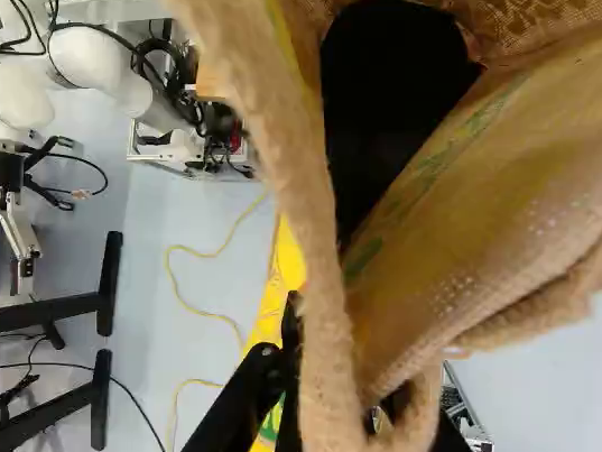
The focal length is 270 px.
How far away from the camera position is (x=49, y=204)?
5.994ft

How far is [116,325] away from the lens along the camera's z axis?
1.606m

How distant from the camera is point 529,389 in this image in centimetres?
95.9

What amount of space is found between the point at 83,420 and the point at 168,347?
0.798 metres

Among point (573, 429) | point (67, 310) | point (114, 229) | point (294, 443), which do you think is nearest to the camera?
point (294, 443)

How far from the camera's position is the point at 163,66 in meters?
0.956

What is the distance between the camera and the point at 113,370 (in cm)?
159.0

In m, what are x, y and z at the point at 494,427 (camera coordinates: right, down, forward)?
(0.795, 0.830, 0.984)

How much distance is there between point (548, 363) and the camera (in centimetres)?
94.5

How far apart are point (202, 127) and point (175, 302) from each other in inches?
38.74

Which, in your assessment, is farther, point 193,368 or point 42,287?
point 42,287

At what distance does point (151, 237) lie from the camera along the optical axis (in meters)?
1.564

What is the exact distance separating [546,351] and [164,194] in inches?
76.50

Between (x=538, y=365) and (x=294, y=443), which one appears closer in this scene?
(x=294, y=443)

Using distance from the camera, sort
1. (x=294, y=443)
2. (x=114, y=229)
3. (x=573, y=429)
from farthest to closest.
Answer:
1. (x=114, y=229)
2. (x=573, y=429)
3. (x=294, y=443)

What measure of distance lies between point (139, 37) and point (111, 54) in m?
0.360

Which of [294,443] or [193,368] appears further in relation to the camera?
[193,368]

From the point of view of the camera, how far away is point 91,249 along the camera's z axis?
1698 millimetres

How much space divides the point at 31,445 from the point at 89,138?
6.657 ft

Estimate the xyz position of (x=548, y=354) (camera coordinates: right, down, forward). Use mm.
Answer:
(985, 514, 947)

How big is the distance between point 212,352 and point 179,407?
36.9 centimetres

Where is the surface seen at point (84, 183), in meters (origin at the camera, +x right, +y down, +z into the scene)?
(-1.298, -0.252, 1.740)

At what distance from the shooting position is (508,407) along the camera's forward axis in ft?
3.207
